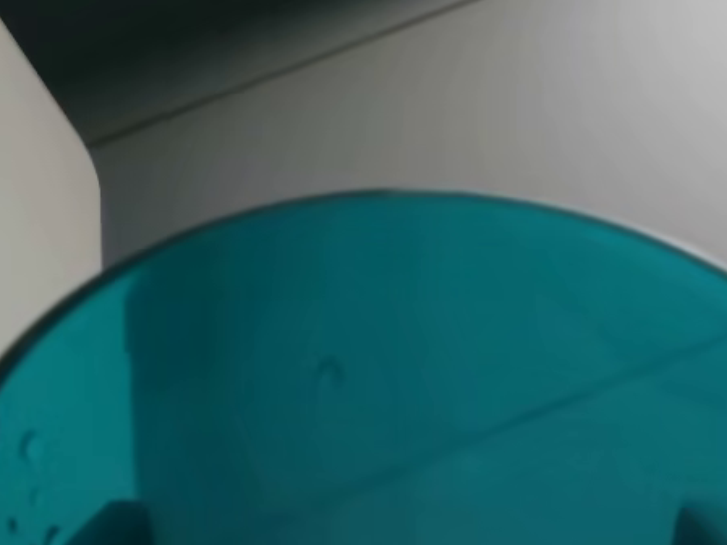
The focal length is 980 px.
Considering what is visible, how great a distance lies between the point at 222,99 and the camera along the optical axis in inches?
27.64

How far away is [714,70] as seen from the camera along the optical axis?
1.968 feet

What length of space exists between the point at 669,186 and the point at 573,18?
0.158 metres

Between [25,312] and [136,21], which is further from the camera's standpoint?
[136,21]

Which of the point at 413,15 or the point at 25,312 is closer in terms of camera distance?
the point at 25,312

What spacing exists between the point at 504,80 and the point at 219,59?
21.4 cm

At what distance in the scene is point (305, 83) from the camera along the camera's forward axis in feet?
2.246

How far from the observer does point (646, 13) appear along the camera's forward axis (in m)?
0.644

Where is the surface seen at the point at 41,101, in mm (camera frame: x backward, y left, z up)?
(-575, 185, 99)

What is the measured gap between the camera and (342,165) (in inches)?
25.30

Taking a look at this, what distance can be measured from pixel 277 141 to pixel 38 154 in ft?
0.569

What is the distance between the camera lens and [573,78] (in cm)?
62.4

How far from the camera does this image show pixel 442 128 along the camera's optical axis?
2.070ft

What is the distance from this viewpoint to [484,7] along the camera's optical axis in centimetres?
68.3

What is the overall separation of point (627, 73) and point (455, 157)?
119mm

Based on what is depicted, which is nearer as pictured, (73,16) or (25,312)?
(25,312)

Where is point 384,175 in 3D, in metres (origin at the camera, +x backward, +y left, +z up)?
(-0.629, -0.013, 0.062)
